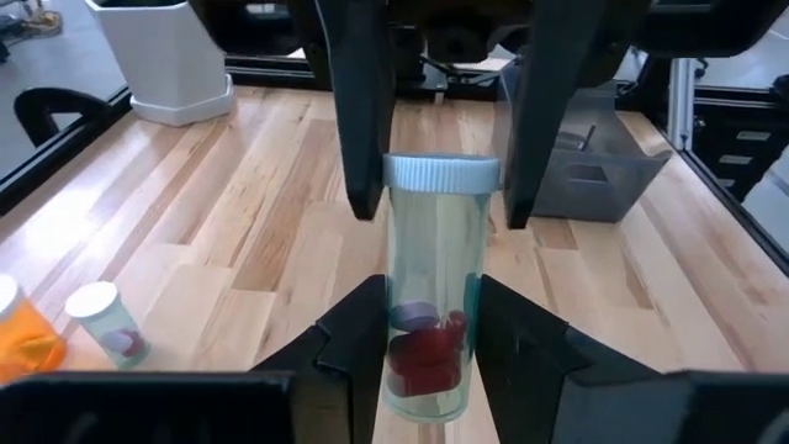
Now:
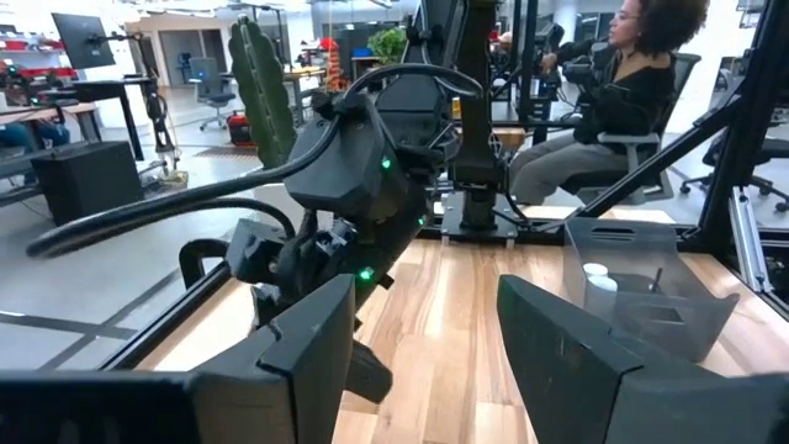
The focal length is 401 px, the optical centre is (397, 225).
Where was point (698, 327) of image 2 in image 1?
[622, 187]
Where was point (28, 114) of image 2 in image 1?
out of view
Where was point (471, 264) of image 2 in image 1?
[394, 121]
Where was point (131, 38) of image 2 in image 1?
out of view
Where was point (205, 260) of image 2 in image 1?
[55, 116]
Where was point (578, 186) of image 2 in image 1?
[519, 44]
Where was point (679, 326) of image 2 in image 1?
[604, 186]
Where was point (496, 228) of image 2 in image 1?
[424, 79]
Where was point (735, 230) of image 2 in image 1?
[672, 86]
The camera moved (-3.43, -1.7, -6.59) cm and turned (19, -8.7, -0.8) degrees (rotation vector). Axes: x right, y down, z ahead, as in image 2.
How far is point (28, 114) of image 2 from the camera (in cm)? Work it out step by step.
Match in image 1: out of view, so can't triangulate
Estimated depth ≈ 294.7 cm
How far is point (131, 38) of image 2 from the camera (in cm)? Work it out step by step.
Match in image 1: out of view, so can't triangulate
Estimated depth ≈ 367.2 cm
